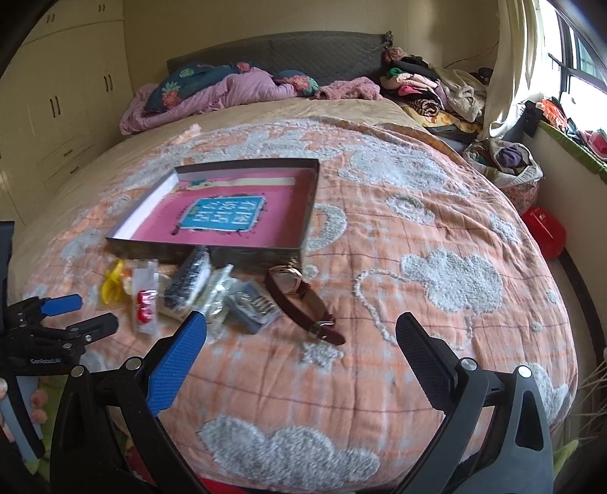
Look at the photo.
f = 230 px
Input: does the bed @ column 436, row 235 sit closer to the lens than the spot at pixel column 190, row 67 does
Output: Yep
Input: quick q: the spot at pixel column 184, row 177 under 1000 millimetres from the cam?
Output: Yep
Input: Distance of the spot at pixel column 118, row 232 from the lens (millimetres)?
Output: ~284 millimetres
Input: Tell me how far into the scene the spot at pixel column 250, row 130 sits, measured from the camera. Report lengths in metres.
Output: ~0.691 metres
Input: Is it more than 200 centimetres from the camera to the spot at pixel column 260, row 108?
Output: Nope
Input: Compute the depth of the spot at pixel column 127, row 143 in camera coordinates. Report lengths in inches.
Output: ~41.7 inches
